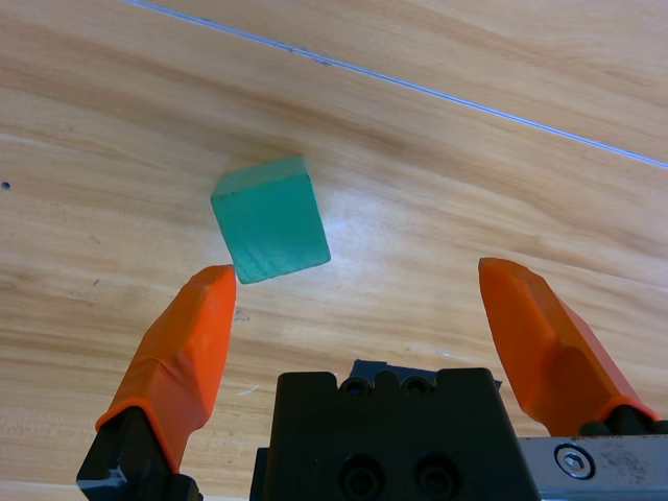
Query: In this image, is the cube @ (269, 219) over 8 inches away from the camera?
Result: No
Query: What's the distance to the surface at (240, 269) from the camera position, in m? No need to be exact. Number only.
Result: 0.17
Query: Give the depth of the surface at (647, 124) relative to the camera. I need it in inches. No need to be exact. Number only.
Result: 8
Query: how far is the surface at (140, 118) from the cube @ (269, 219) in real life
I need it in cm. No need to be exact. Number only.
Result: 8
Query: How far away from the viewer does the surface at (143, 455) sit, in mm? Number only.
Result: 78
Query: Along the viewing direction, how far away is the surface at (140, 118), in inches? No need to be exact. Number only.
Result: 7
